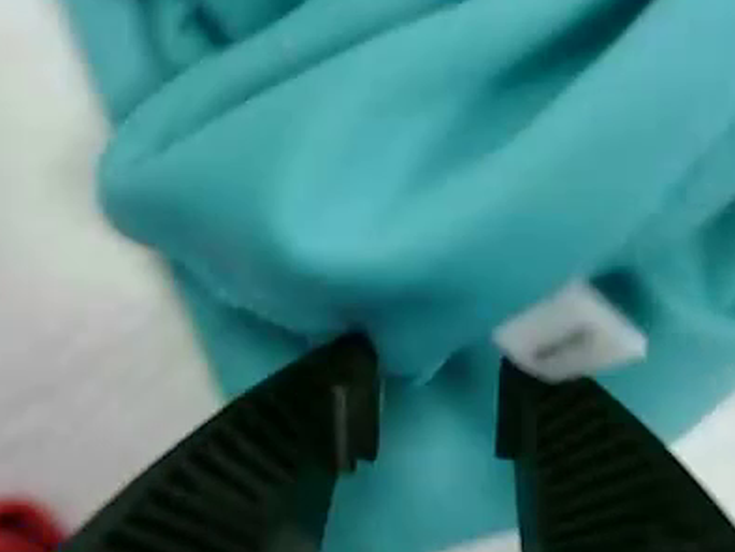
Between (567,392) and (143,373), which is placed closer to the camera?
(567,392)

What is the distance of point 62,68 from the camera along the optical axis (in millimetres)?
154

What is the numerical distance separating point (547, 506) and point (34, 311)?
11.6 centimetres

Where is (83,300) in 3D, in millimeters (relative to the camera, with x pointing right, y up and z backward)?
(-55, -5, -168)

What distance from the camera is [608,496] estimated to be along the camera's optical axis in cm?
9.5

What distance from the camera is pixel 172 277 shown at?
0.162 m

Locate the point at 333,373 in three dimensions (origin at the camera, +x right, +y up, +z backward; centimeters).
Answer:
(-0.5, -1.4, -12.1)

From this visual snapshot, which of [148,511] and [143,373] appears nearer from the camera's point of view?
[148,511]

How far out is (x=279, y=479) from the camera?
0.331ft

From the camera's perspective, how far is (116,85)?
0.477 feet

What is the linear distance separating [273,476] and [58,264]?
0.279 ft

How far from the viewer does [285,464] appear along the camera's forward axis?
104 millimetres

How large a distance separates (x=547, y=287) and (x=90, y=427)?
10.7 cm

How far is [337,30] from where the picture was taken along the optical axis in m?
0.128

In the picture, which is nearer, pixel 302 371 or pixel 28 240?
pixel 302 371

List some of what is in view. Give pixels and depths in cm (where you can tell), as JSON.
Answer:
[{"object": "small white label", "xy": [569, 341], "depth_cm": 11.4}, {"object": "teal shirt", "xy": [532, 111]}]

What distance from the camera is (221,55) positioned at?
0.446 ft

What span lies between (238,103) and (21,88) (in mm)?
48
